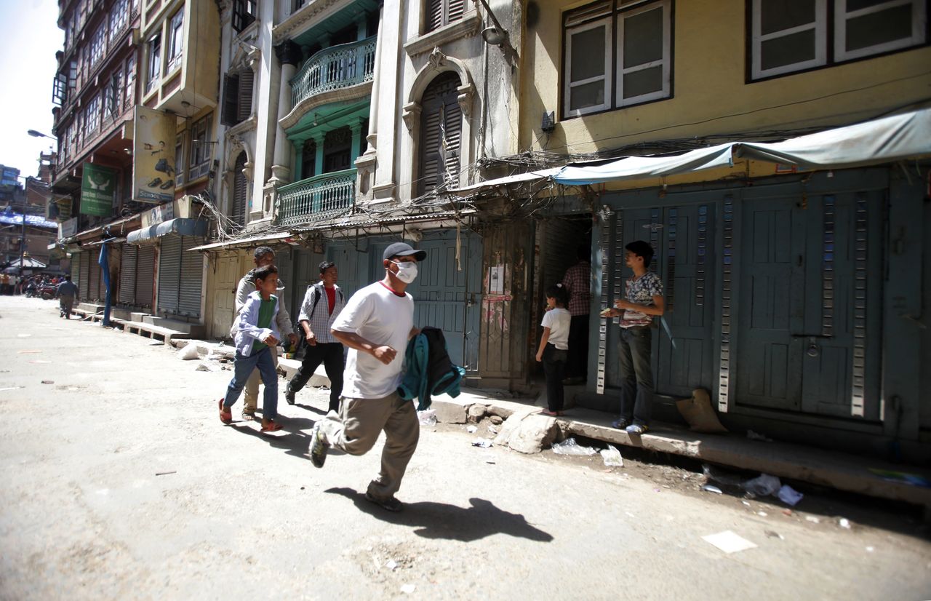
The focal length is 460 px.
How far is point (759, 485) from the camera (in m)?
3.945
